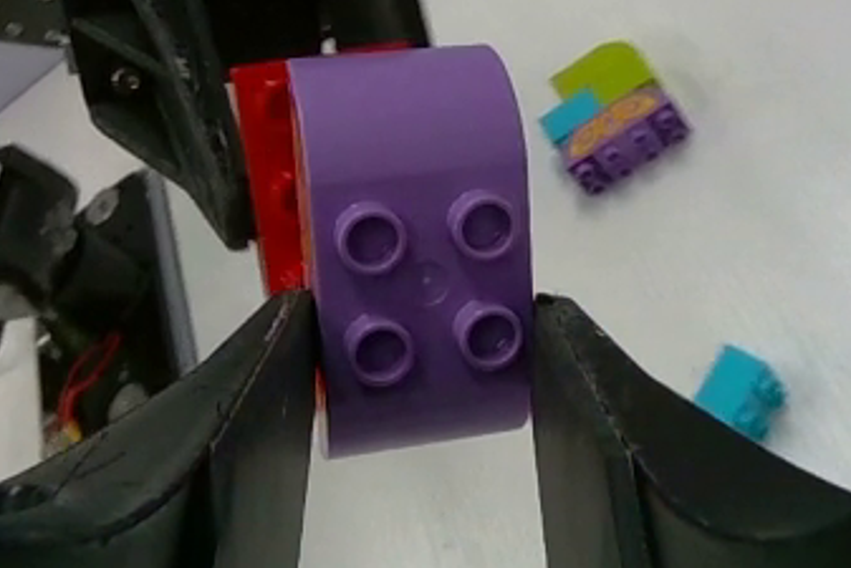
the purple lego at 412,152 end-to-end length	0.056 meters.
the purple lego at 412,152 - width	0.031 meters.
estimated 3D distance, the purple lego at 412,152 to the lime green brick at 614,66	0.393 meters.
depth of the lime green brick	0.514 meters.
